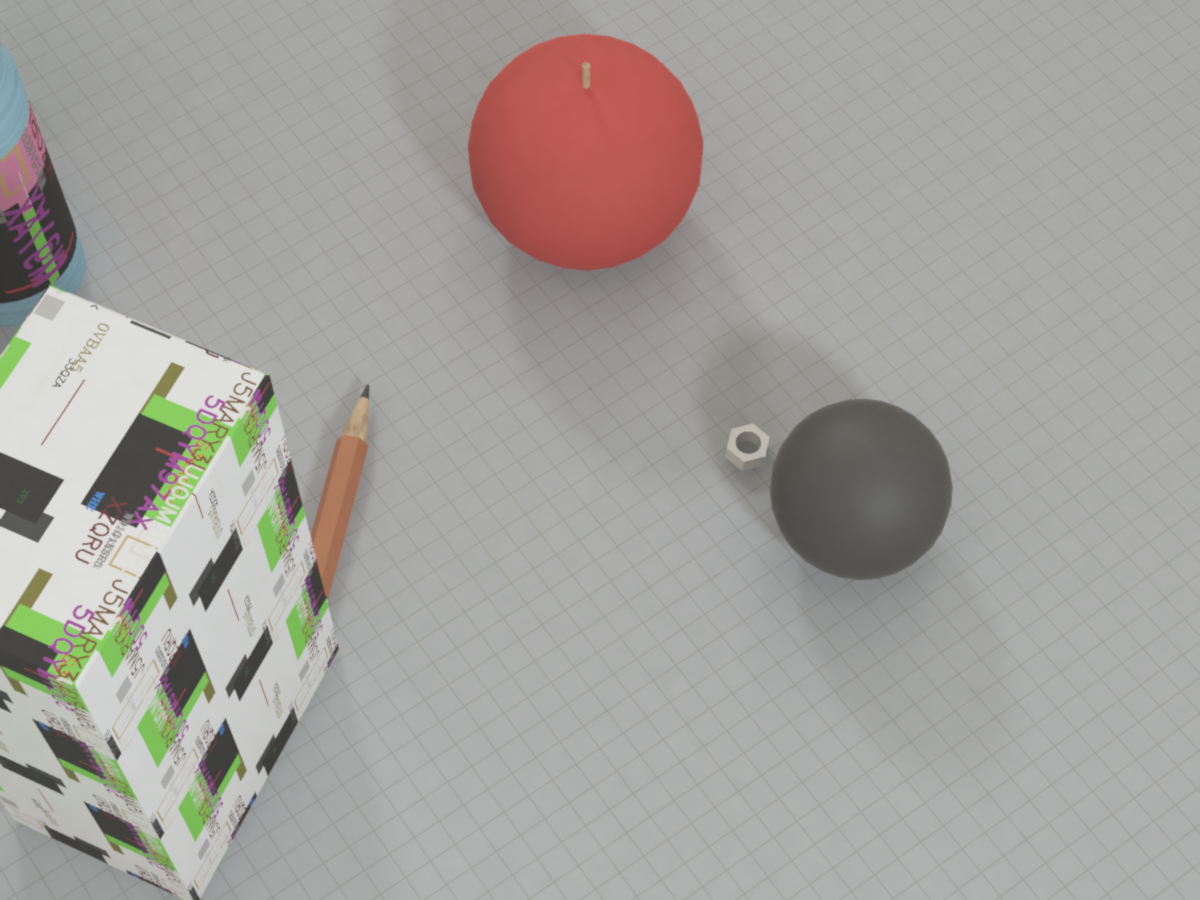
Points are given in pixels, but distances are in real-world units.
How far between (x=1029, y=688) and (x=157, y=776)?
10.77 inches

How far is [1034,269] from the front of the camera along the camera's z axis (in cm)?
74.4

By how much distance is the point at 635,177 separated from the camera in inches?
27.07

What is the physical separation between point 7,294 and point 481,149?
165mm

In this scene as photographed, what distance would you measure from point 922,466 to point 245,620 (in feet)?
0.69

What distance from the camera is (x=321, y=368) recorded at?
2.371 ft

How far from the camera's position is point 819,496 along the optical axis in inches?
25.46

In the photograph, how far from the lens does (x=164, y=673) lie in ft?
1.75

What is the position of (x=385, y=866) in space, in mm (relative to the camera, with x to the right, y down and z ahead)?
(-64, 125, 641)

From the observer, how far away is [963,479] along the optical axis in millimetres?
704

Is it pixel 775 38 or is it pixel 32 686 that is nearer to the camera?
pixel 32 686

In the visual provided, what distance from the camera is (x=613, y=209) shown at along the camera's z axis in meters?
0.69

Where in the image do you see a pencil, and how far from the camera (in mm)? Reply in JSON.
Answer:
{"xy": [340, 492], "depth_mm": 689}

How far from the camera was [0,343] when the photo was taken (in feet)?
2.38

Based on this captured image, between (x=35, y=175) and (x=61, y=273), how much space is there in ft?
0.17

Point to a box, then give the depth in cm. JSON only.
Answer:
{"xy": [146, 591], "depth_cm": 50.2}

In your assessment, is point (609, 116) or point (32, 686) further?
point (609, 116)

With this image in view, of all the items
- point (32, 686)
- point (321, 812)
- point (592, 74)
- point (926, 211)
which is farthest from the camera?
point (926, 211)

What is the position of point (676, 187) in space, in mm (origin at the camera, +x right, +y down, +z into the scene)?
(25, -86, 700)
